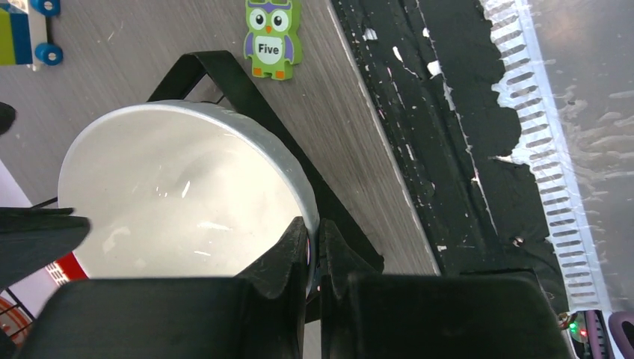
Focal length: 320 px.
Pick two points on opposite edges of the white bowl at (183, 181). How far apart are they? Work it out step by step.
Real span: about 11.1 cm
Edge pixels: (58, 190), (309, 186)
Span in pixels = sqrt((309 - 58)^2 + (190 - 186)^2) = 251 px
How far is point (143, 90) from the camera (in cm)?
40.7
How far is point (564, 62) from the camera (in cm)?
23.6
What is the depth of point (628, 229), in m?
0.261
